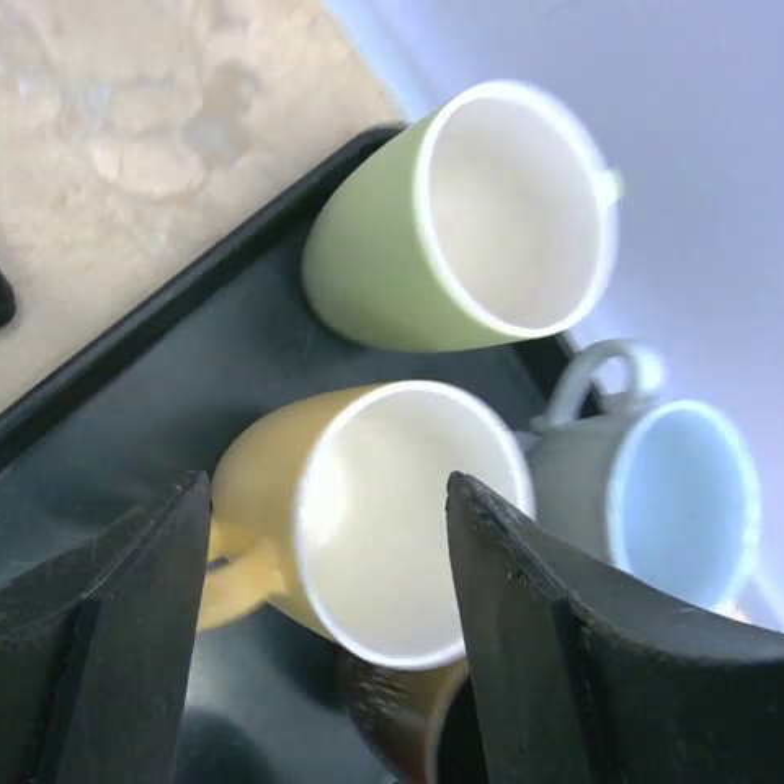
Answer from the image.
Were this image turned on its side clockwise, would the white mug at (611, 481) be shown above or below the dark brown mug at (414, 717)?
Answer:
Below
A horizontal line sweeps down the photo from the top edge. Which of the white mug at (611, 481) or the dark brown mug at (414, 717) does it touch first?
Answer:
The white mug
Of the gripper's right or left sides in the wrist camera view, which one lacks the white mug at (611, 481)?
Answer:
Left
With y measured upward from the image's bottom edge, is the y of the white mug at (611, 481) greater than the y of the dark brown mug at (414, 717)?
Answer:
Yes
